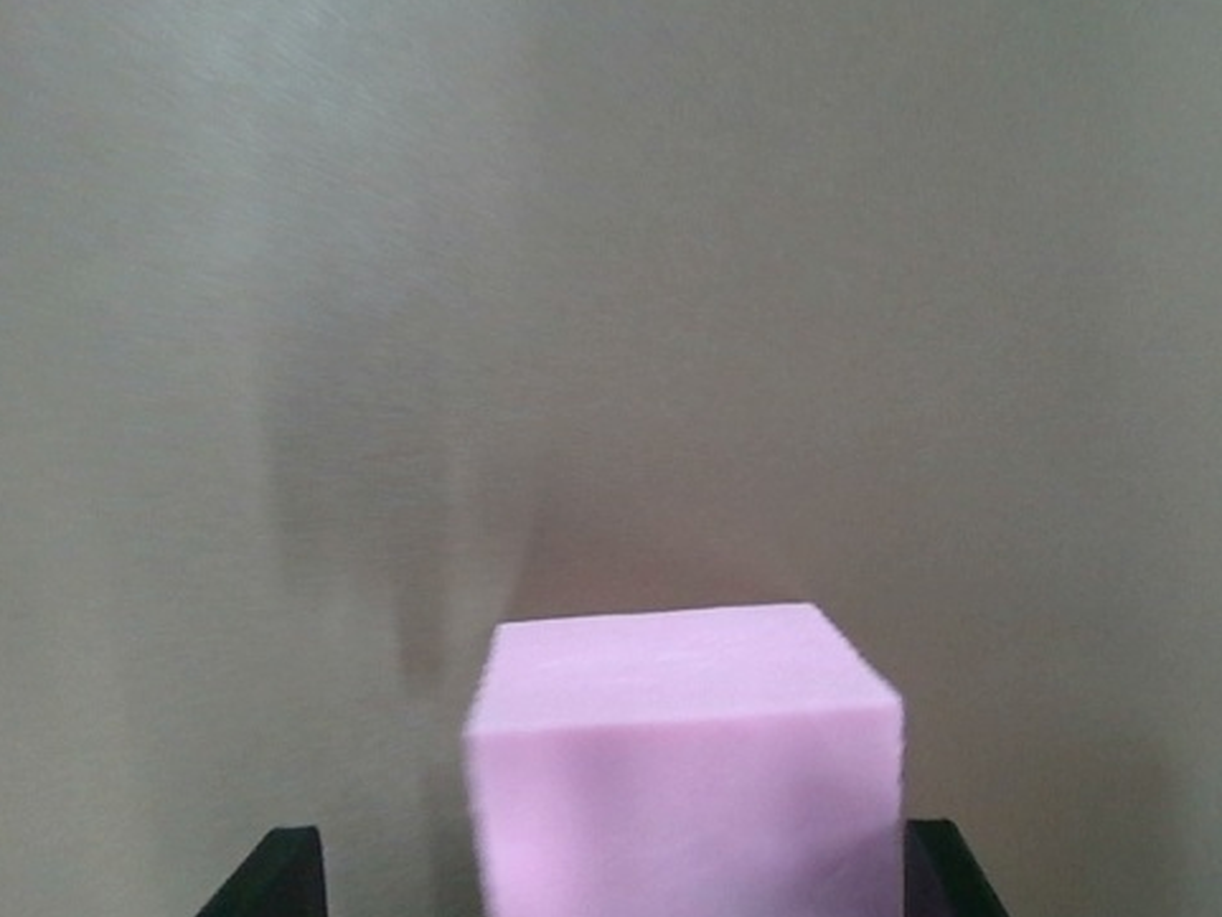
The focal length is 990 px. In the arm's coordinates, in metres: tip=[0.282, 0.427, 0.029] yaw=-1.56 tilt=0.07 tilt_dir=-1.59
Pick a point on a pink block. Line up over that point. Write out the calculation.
Pink block: at (687, 770)
Going straight down, the gripper lands at: (614, 839)
Gap right in the image ~ 0.010 m
Gap up in the image ~ 0.021 m
Image right, in the arm's axes = (cos(yaw), sin(yaw)) = (cos(-1.56), sin(-1.56)) = (0.011, -1.000)
Image up, in the arm's axes = (-sin(yaw), cos(yaw)) = (1.000, 0.011)
Move = gap right * image right + gap up * image up = 0.010 * (0.011, -1.000) + 0.021 * (1.000, 0.011) = (0.021, -0.010) m
Target = tip + move = (0.282, 0.427) + (0.021, -0.010) = (0.303, 0.417) m
Length of the move = sqrt(0.021**2 + (-0.010)**2) = 0.023 m
Already lined up (within 0.02 m)? 0.023 >= 0.02, so no
